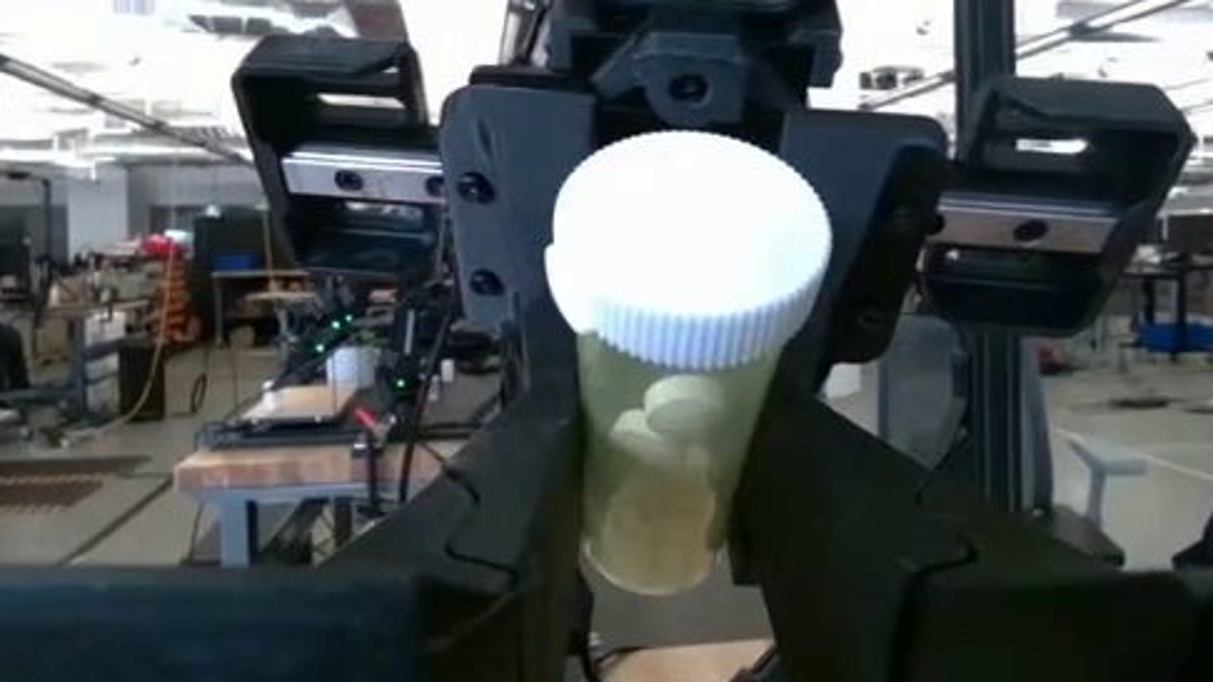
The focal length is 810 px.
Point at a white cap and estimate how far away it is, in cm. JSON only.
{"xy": [685, 258], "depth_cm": 7.1}
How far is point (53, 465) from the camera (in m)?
4.196
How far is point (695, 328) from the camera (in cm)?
6.9
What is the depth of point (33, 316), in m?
5.018
